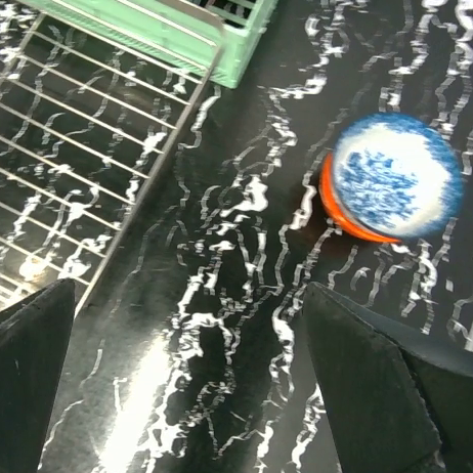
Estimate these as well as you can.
Before I do anything, I need to know how wide the blue-flowered bowl is. Answer: Approximately 11.5 cm
Give me the depth of the blue-flowered bowl. Answer: Approximately 35.9 cm
